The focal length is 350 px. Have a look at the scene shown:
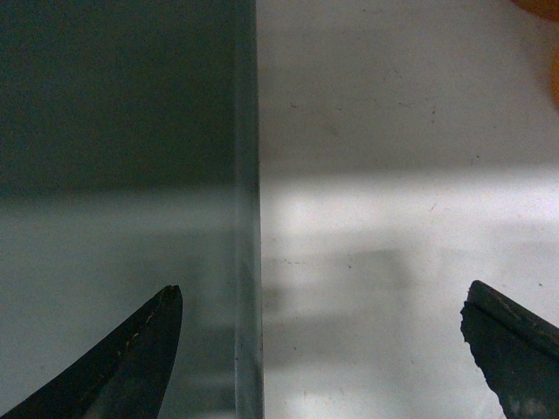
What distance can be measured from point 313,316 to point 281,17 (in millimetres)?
113

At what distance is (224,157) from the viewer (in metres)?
0.122

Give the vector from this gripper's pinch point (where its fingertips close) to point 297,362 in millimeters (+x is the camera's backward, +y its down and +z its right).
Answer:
(-6, 22, -5)

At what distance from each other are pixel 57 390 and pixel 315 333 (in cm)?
6.9

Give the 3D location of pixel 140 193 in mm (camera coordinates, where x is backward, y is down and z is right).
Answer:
(-120, -8, -50)

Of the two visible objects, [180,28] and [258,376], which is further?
[180,28]

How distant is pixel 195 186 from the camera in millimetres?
120

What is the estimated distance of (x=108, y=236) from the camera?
0.117m

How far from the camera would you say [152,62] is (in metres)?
0.132

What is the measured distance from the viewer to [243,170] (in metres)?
0.121

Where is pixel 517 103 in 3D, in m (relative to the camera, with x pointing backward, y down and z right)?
(-0.127, -0.041, 0.085)

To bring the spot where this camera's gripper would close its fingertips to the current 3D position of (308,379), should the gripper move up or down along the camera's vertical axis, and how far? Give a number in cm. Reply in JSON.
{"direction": "down", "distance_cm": 2.9}

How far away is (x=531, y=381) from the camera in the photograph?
7.5cm

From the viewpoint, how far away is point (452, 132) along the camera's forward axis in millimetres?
125

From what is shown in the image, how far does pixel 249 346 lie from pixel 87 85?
112mm

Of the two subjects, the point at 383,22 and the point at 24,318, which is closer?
the point at 24,318

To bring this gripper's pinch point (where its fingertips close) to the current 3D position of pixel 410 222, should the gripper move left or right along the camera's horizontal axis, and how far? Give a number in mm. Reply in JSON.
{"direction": "right", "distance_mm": 33}

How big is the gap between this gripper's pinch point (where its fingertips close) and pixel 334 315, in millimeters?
17

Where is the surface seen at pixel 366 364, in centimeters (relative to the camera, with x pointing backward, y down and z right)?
(-11.6, 4.9, 2.7)

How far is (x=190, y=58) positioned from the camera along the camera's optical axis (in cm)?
13.2

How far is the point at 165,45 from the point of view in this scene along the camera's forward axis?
0.438ft

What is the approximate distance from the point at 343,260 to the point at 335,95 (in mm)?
61

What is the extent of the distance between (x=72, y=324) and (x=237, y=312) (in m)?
0.052

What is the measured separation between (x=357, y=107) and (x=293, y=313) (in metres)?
0.077
